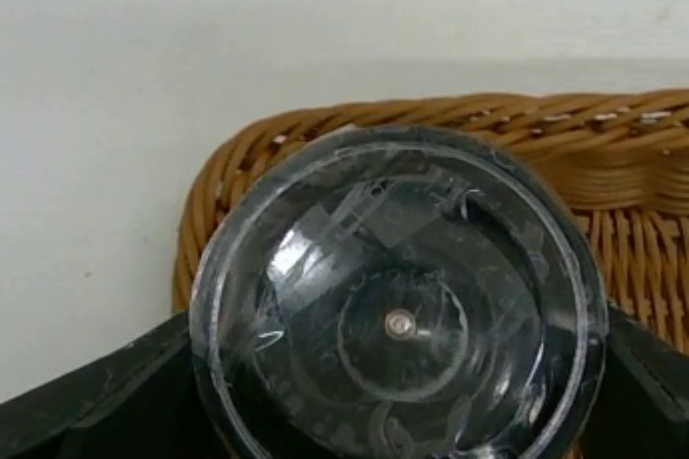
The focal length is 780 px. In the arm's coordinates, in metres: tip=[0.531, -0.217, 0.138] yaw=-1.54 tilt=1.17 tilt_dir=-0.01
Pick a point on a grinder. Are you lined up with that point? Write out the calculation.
Grinder: pixel (398, 342)
Going straight down, the gripper lands at: (406, 311)
Gap right in the picture ≈ -0.002 m
Gap up in the picture ≈ -0.011 m
Picture right, in the arm's axes = (cos(yaw), sin(yaw)) = (cos(-1.54), sin(-1.54)) = (0.031, -1.000)
Picture up, in the arm's axes = (-sin(yaw), cos(yaw)) = (1.000, 0.031)
Move = gap right × picture right + gap up × picture up = -0.002 × (0.031, -1.000) + (-0.011) × (1.000, 0.031) = (-0.011, 0.002) m
Target = tip + move = (0.531, -0.217) + (-0.011, 0.002) = (0.520, -0.215) m
Distance to move = √((-0.011)² + 0.002²) = 0.011 m
Lined up (within 0.02 m)? 0.011 < 0.02, so yes
